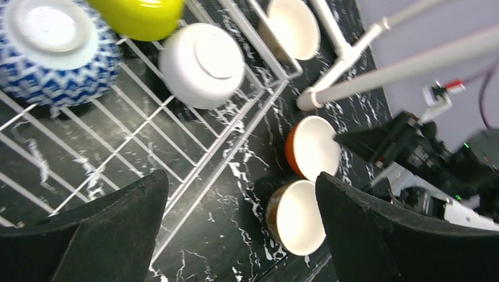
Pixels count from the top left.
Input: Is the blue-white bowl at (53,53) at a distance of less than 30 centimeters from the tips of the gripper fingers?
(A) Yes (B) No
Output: A
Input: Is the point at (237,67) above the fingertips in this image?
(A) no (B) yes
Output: B
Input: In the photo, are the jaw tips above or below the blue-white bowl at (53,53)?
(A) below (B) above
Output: A
